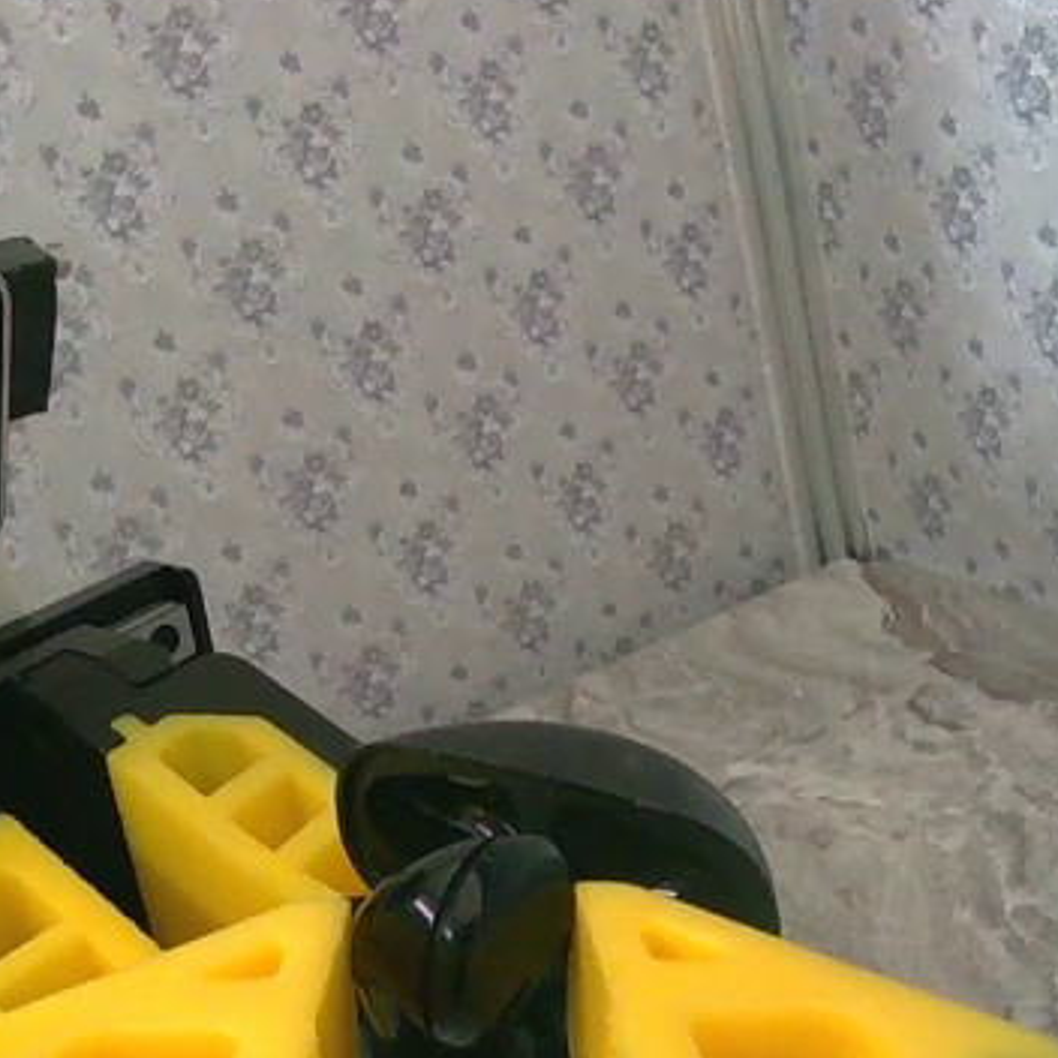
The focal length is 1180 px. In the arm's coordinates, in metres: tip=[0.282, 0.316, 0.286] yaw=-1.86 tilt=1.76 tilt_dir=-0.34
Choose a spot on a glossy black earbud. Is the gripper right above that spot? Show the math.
Glossy black earbud: pixel (464, 930)
Where the gripper would land: (485, 1024)
Error right in the picture: about 0.001 m
Error up in the picture: about -0.007 m (as if seen from straight overhead; perspective puts the point's pixel above the landing spot)
Picture right, in the arm's axes = (cos(yaw), sin(yaw)) = (cos(-1.86), sin(-1.86)) = (-0.285, -0.958)
Picture up, in the arm's axes = (-sin(yaw), cos(yaw)) = (0.958, -0.285)
Move = error right * picture right + error up * picture up = 0.001 * (-0.285, -0.958) + (-0.007) * (0.958, -0.285) = (-0.007, 0.001) m
Goal = tip + move = (0.282, 0.316) + (-0.007, 0.001) = (0.275, 0.317) m
Distance to move = sqrt((-0.007)^2 + 0.001^2) = 0.007 m
Lined up (within 0.02 m)? 0.007 < 0.02, so yes
